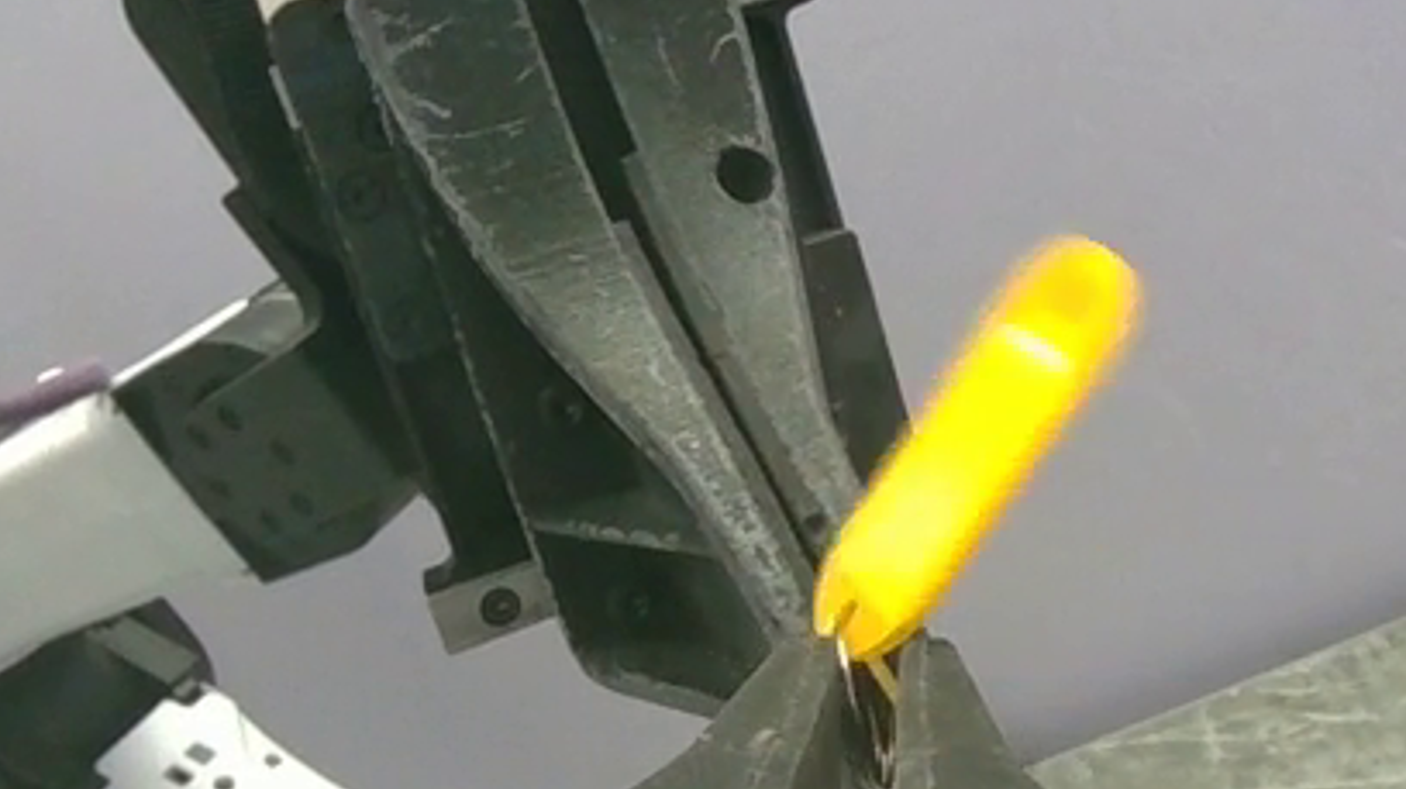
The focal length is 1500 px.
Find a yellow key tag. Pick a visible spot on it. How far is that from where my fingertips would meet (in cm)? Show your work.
Where the fingertips would meet: at (865, 671), depth: about 14.9 cm
Yellow key tag: at (1032, 366), depth: about 14.3 cm
Ahead = object depth - fingertip depth = 14.3 - 14.9 = -0.6 cm
Right of the fingertips: about 1.6 cm
Down from the fingertips: about -3.0 cm
Distance = sqrt(ahead^2 + right^2 + down^2) = sqrt((-0.6)^2 + 1.6^2 + (-3.0)^2) = 3.5 cm
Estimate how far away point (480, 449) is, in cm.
22.3
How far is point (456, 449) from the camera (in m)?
0.222
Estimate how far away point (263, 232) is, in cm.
29.8
